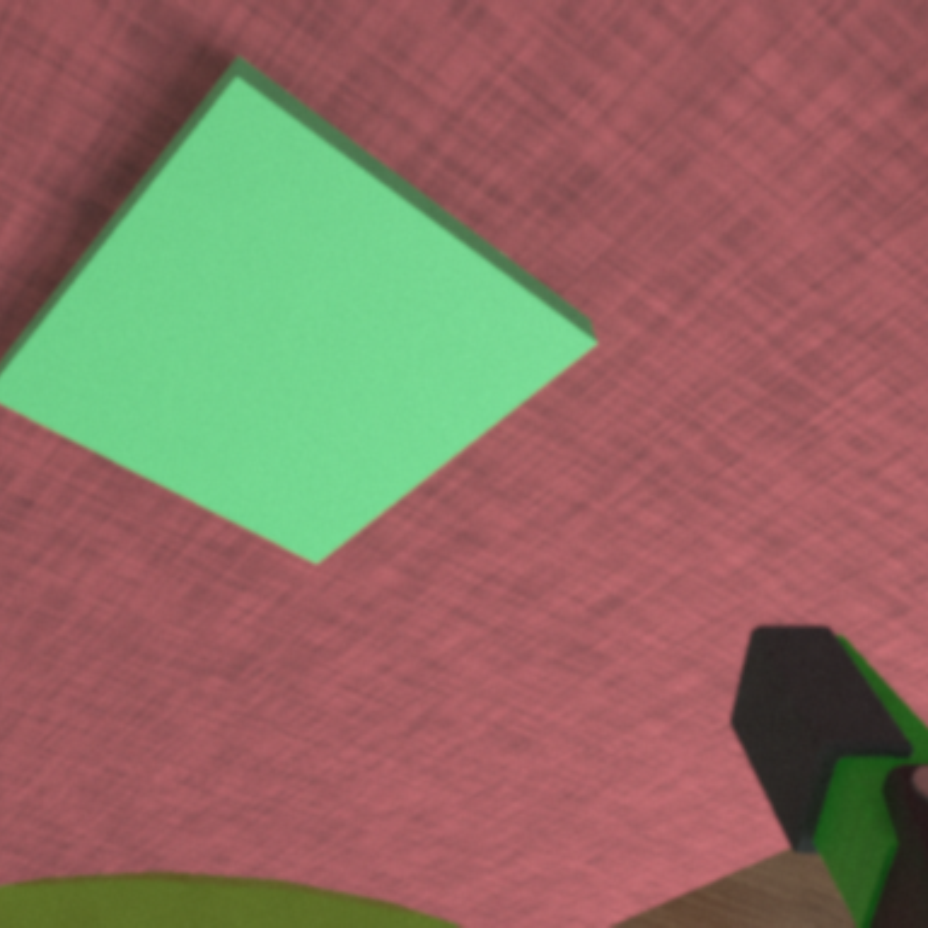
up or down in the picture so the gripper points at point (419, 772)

down

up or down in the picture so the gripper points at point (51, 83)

up

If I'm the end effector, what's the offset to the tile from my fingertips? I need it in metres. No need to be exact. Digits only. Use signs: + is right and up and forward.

0.00, 0.00, 0.10

